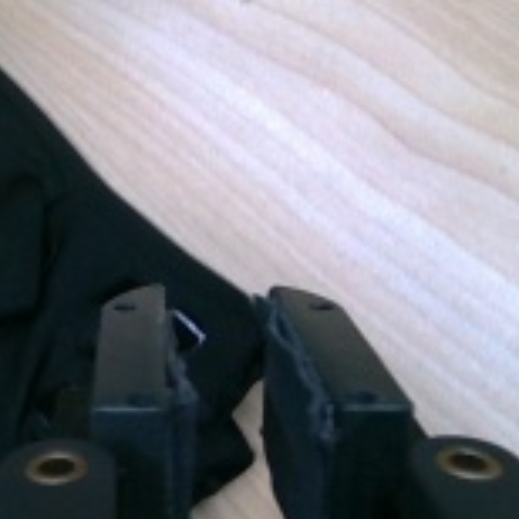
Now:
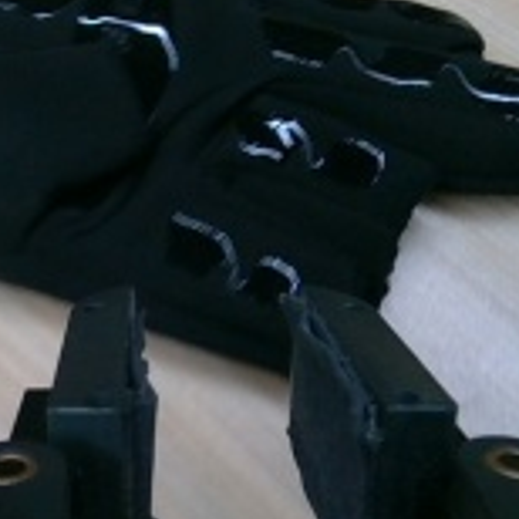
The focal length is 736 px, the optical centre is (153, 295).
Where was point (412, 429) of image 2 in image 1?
on the gripper
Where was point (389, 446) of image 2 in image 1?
on the gripper
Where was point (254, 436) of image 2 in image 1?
out of view
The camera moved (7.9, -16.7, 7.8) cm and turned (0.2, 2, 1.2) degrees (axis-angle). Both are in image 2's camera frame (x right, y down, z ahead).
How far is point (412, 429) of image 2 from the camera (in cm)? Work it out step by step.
Same point in image 1: it moves with the camera, so can't triangulate
Depth by eye ≈ 7.1 cm
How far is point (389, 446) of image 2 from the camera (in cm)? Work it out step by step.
Same point in image 1: it moves with the camera, so can't triangulate
Depth by eye ≈ 7.1 cm
